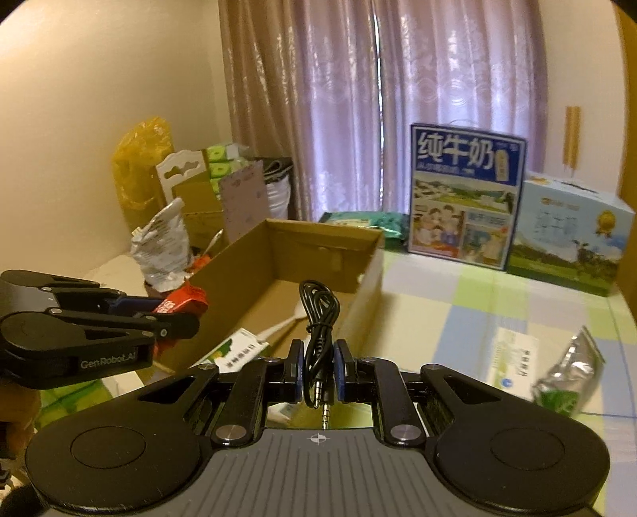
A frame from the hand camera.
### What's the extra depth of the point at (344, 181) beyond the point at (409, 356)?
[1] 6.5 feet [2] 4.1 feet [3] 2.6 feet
2

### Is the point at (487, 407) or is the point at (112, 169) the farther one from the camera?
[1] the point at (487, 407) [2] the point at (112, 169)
2

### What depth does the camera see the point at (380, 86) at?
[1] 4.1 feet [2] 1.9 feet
1

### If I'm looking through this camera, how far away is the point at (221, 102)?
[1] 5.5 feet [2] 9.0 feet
1

